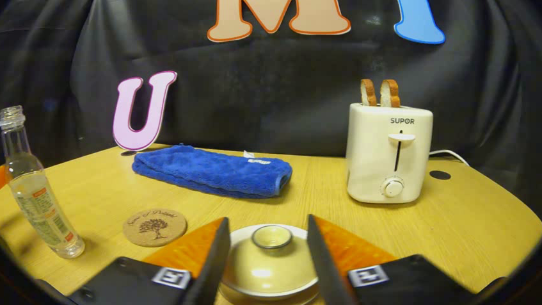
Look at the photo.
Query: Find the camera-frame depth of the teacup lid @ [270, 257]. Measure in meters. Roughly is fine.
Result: About 0.13 m.
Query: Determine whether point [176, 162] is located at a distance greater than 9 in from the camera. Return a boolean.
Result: True
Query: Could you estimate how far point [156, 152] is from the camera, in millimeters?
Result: Somewhere near 466 mm.
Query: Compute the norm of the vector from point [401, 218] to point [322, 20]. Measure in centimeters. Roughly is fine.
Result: They're about 51 cm apart.
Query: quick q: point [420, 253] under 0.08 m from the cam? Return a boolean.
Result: False
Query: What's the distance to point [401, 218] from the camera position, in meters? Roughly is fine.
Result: 0.26 m from the camera.
